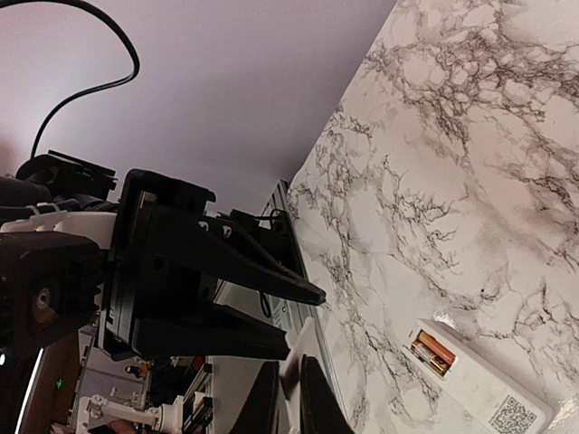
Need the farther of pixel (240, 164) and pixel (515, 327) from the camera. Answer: pixel (240, 164)
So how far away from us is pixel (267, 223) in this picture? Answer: roughly 71.3 centimeters
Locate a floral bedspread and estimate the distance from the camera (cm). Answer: can't see any floral bedspread
